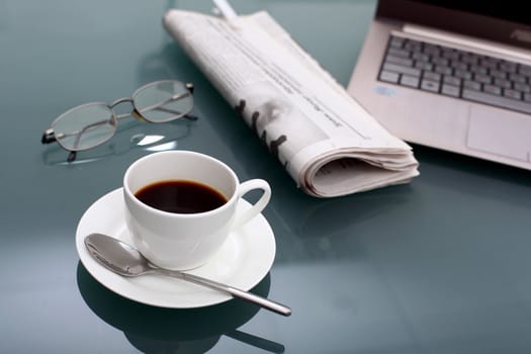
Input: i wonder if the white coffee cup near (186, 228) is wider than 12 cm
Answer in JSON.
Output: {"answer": false}
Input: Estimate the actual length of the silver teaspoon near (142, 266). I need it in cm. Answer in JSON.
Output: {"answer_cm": 14.8}
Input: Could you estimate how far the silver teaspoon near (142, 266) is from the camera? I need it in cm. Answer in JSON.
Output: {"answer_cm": 64.0}
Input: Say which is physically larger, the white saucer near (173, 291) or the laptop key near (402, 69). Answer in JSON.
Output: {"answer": "white saucer"}
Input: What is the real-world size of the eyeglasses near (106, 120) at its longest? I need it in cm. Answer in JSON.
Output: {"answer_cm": 13.5}
